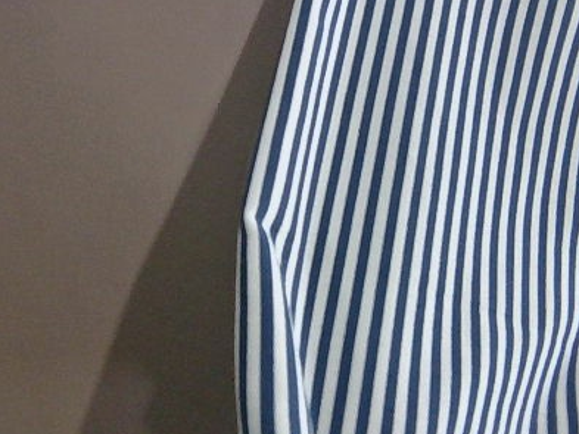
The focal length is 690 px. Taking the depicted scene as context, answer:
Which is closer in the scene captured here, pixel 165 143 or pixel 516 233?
pixel 165 143

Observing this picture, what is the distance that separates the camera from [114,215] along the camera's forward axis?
0.21 meters

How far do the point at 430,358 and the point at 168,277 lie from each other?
0.280 feet

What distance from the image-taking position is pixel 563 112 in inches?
9.52

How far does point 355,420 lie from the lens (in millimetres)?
213

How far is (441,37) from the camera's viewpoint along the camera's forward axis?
23.1 centimetres

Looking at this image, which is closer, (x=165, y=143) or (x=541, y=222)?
(x=165, y=143)

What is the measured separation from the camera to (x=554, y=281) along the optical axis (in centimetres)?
23.8

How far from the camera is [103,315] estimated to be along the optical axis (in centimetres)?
20.7

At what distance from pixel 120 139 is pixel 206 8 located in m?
0.05

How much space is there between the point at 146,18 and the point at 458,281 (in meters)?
0.13

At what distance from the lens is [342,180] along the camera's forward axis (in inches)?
8.59

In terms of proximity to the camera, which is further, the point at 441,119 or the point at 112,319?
the point at 441,119

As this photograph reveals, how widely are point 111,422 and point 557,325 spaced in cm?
14.8

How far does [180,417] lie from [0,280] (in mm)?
68

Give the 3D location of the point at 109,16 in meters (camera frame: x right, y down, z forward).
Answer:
(-0.057, -0.064, 0.212)

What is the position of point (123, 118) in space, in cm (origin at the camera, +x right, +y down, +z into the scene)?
(-5.2, -3.1, 21.1)

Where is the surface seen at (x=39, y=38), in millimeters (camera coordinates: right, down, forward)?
(-78, -56, 208)

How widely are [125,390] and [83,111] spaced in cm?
8.7

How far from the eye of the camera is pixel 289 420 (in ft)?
0.54

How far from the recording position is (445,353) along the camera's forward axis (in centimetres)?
22.1
